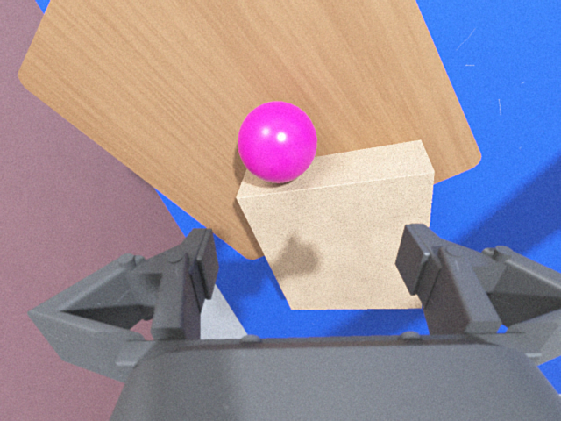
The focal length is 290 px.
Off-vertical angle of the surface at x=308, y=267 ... 90°
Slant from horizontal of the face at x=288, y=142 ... 39°
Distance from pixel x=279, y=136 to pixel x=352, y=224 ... 11.7 cm
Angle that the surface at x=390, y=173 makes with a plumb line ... 1°
